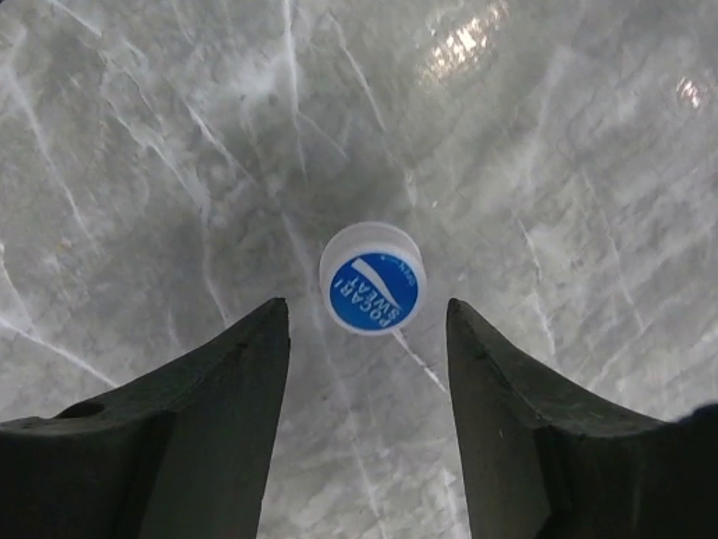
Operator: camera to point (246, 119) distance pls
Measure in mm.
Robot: Maybe 143 millimetres.
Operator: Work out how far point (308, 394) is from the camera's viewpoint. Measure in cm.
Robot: 18.6 centimetres or so.
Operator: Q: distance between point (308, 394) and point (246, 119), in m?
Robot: My estimate is 0.093 metres.
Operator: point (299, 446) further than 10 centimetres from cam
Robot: Yes.
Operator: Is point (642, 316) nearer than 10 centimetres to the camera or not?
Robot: No.
